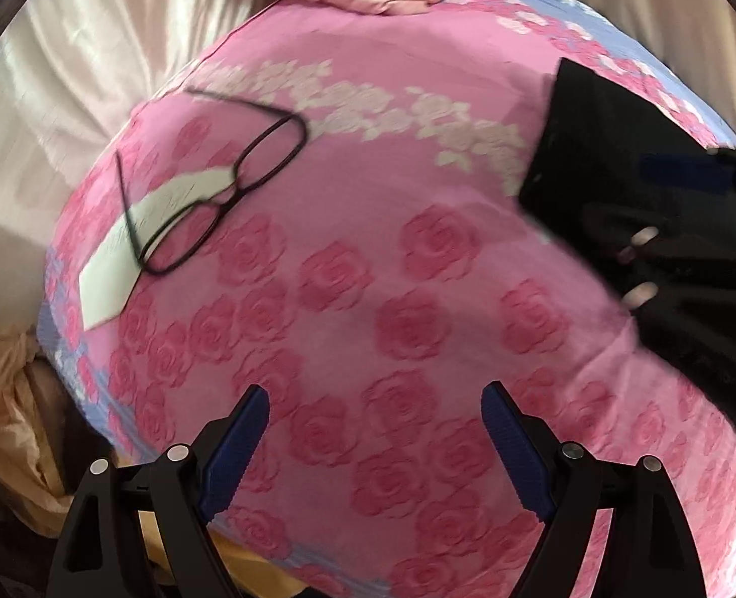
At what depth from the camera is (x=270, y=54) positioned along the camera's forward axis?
0.214 metres

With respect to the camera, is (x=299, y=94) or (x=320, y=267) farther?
(x=299, y=94)

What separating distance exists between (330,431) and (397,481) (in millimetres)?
37

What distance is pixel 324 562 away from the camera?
10.9 centimetres

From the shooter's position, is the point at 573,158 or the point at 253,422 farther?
the point at 573,158

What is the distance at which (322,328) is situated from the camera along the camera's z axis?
141 mm

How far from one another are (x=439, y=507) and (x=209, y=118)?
0.294m

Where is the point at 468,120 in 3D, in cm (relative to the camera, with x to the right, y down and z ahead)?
(6.3, -11.3, 16.7)

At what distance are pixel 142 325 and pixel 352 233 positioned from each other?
0.441 feet

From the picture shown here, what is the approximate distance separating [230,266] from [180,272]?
0.036 meters

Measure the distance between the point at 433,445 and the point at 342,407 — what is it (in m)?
0.043

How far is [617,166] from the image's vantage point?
0.417 ft

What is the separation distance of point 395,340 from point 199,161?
0.179m

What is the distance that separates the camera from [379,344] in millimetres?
136

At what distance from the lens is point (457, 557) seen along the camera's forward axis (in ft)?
0.341

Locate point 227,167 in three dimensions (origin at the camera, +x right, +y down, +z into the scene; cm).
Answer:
(-9.1, -8.5, 17.4)

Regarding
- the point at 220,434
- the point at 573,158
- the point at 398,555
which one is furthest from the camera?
the point at 573,158

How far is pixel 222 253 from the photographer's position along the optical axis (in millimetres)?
157

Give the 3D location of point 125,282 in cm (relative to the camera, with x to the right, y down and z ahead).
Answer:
(-15.7, -1.1, 15.7)

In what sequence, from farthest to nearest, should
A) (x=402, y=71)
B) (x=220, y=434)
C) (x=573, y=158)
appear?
1. (x=402, y=71)
2. (x=573, y=158)
3. (x=220, y=434)

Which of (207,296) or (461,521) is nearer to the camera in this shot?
(461,521)

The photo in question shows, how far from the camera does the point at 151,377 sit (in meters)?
0.140

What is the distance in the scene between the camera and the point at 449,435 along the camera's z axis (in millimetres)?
123
